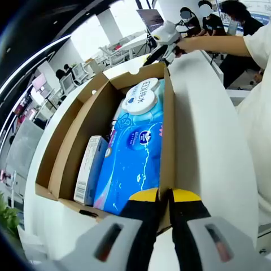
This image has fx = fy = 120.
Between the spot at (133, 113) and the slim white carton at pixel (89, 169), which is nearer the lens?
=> slim white carton at pixel (89, 169)
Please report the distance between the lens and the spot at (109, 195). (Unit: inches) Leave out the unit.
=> 5.3
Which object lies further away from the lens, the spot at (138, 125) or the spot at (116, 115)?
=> spot at (116, 115)
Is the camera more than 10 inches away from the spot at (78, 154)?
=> no
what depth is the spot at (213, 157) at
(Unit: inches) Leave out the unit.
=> 6.1
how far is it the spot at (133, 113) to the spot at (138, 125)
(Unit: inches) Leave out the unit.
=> 1.1
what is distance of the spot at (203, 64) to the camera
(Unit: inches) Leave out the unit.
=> 12.8
